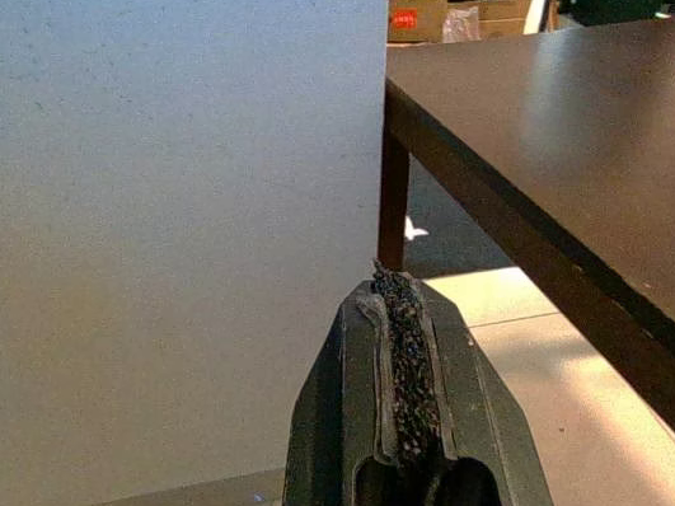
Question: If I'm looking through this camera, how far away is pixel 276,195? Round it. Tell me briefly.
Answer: Relative to the camera, pixel 276,195 sits at a depth of 53 centimeters.

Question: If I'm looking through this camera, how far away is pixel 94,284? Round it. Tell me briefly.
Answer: Relative to the camera, pixel 94,284 sits at a depth of 54 centimeters.

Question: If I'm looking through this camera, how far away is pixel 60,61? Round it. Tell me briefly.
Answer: Relative to the camera, pixel 60,61 sits at a depth of 42 centimeters.

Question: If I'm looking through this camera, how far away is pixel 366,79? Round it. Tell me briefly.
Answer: Relative to the camera, pixel 366,79 sits at a depth of 49 centimeters.

